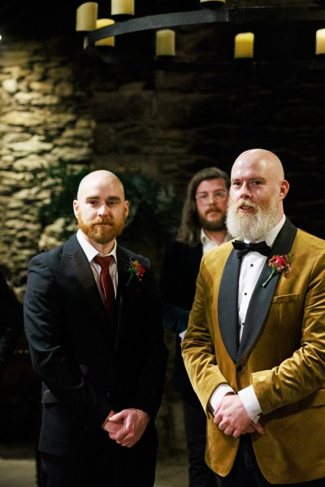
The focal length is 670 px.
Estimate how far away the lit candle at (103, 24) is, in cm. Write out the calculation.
Opposite edges: (104, 18), (104, 46)
Physical size ≈ 17.0 cm
Size in the image = 46 − 18 = 28 px
Distance from the camera = focal length × physical size ÷ size in the image = 670 × 17.0 ÷ 28 = 406.8 cm
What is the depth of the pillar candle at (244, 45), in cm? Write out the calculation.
Opposite edges: (244, 32), (244, 58)
Physical size ≈ 17.1 cm
Size in the image = 58 − 32 = 26 px
Distance from the camera = focal length × physical size ÷ size in the image = 670 × 17.1 ÷ 26 = 440.7 cm
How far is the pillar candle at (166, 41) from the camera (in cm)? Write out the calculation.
Opposite edges: (165, 29), (165, 56)
Physical size ≈ 17.7 cm
Size in the image = 56 − 29 = 27 px
Distance from the camera = focal length × physical size ÷ size in the image = 670 × 17.7 ÷ 27 = 439.2 cm
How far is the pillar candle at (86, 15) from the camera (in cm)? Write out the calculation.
Opposite edges: (86, 2), (86, 31)
Physical size ≈ 17.4 cm
Size in the image = 31 − 2 = 29 px
Distance from the camera = focal length × physical size ÷ size in the image = 670 × 17.4 ÷ 29 = 402.0 cm
